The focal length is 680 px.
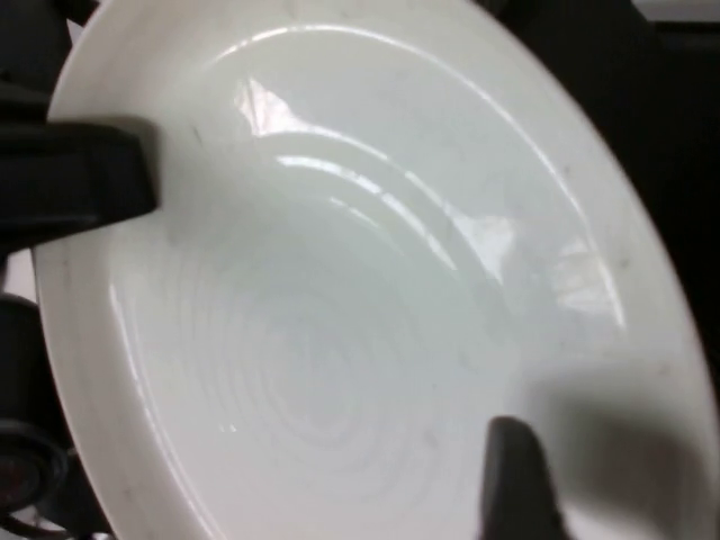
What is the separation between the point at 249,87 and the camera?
0.191 meters

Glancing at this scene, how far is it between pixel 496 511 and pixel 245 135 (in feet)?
0.473

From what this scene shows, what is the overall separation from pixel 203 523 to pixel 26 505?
0.358 feet

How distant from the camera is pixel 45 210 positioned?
0.704ft

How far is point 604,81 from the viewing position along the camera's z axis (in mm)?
399

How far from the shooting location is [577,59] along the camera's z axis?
1.365 ft

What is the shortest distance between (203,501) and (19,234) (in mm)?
114

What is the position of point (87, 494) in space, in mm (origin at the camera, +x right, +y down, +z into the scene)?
(-130, 101, 330)

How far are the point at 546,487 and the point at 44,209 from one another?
0.181 metres

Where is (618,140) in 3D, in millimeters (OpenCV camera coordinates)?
(145, -81, 384)

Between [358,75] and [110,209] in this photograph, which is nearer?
[358,75]

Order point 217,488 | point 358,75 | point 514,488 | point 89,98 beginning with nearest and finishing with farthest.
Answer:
point 514,488 < point 358,75 < point 89,98 < point 217,488

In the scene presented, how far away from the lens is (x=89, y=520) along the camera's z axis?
34.3cm

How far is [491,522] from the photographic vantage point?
8.2 centimetres

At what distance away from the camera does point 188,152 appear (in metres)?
0.212

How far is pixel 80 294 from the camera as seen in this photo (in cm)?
25.9

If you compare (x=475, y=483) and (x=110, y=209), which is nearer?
(x=475, y=483)

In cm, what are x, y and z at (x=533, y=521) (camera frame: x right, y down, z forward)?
(2.1, 2.8, 8.2)

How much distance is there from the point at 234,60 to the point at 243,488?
14.5cm

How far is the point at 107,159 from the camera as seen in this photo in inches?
8.51

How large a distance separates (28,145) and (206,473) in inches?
5.04

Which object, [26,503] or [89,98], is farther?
[26,503]

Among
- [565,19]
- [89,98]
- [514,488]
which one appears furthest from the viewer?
[565,19]
